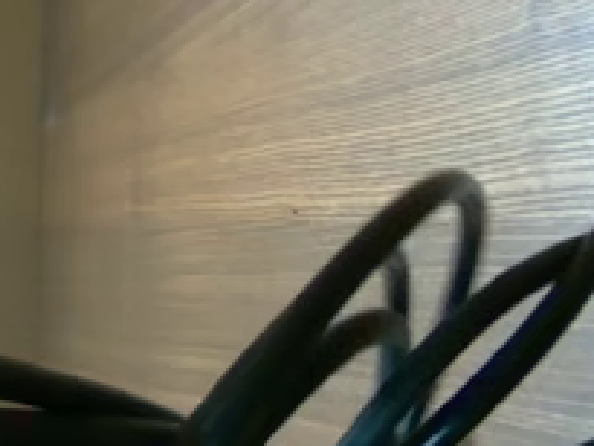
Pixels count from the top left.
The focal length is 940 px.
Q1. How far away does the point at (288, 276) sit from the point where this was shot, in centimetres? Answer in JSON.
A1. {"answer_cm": 45.3}

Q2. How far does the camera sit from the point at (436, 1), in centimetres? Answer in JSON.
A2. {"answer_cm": 36.3}

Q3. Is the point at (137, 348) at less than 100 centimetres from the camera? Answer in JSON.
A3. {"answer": true}

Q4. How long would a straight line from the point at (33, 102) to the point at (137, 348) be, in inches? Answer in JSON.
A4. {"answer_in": 13.0}

